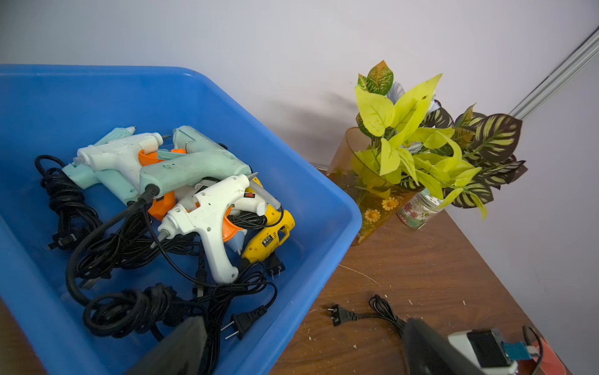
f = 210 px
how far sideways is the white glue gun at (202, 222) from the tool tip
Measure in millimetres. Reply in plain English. My estimate is 112 mm left.
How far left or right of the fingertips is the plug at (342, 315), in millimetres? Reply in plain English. 64 mm right.
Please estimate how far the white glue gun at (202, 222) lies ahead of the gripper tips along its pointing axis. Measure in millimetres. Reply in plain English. Something like 145 mm.
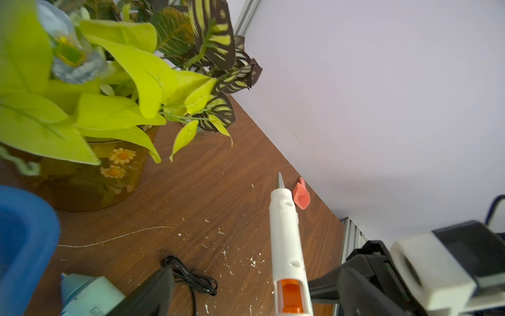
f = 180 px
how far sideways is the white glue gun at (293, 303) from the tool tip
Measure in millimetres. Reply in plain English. My estimate is 25 mm right.
